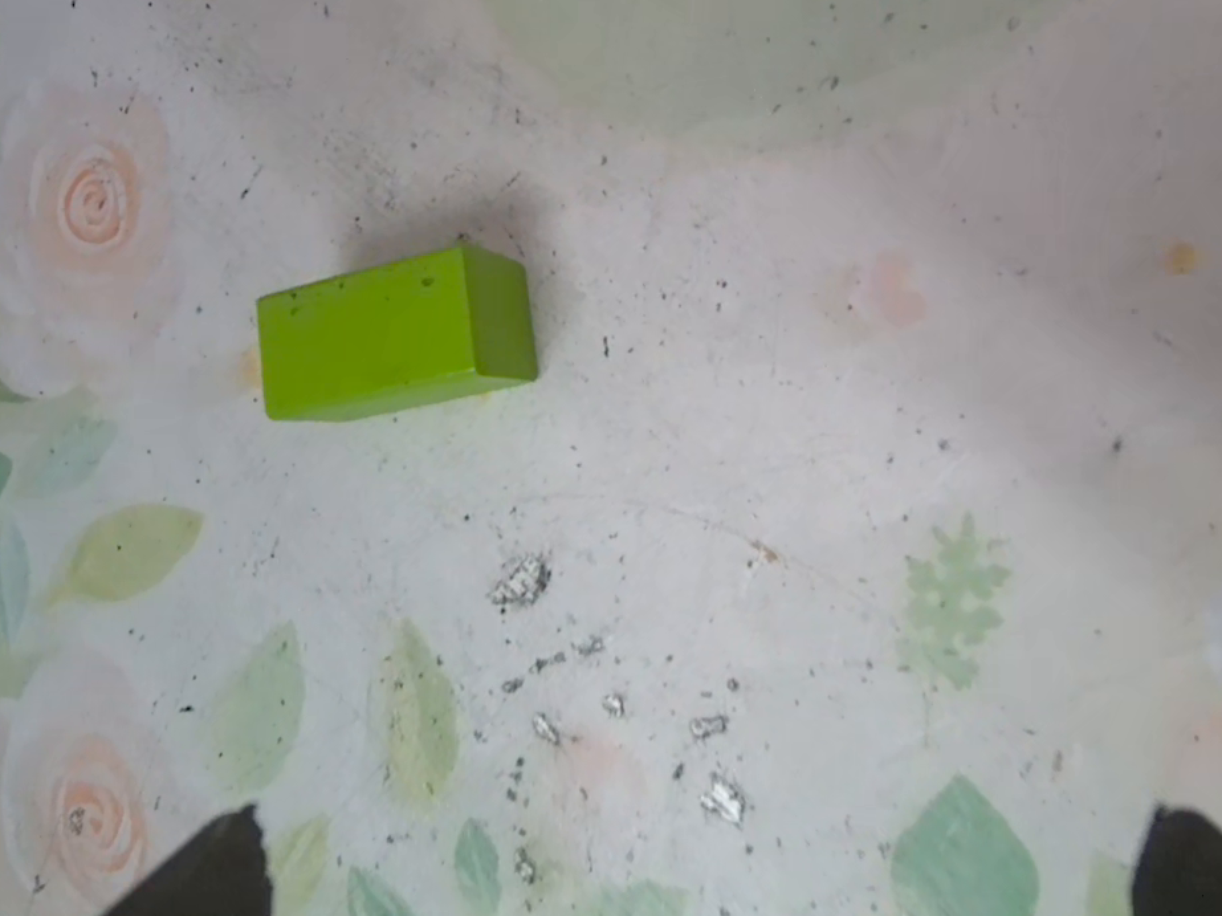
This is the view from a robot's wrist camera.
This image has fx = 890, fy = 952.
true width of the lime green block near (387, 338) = 3 centimeters.
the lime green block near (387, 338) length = 7 centimeters.
